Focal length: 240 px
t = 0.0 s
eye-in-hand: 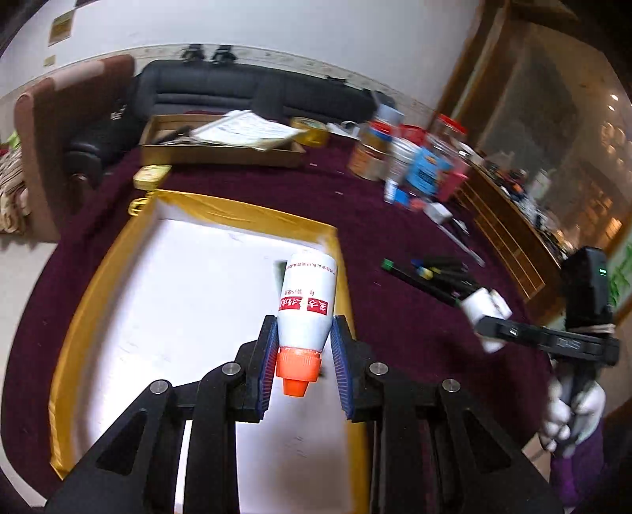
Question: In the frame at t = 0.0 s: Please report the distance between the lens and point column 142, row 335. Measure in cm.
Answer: 17.3

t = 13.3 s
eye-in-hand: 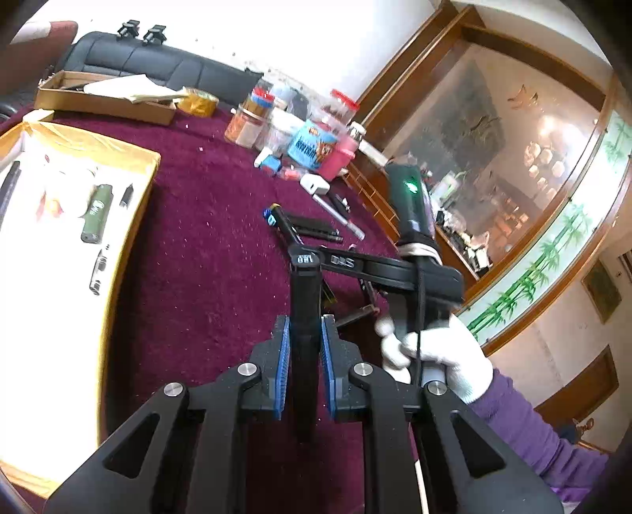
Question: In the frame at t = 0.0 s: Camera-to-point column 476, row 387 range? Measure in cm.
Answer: 23.9

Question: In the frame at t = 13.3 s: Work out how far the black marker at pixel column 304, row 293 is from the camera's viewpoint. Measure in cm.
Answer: 10.4

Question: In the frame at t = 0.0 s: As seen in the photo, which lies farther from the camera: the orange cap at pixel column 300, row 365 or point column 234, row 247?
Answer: point column 234, row 247

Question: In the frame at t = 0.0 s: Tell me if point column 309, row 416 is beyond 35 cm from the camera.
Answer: no

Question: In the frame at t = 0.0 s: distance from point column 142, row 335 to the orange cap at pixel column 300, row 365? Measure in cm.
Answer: 16.3

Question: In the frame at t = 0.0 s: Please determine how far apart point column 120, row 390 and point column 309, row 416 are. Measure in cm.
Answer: 16.1

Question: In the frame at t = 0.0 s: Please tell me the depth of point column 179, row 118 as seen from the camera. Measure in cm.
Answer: 42.9

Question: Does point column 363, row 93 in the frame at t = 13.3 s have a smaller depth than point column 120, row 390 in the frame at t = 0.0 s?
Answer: no

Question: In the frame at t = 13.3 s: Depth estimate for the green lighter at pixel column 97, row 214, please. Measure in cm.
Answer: 15.7

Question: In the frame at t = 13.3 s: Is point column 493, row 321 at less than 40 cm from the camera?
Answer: no

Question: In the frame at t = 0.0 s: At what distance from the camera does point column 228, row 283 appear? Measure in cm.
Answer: 24.1

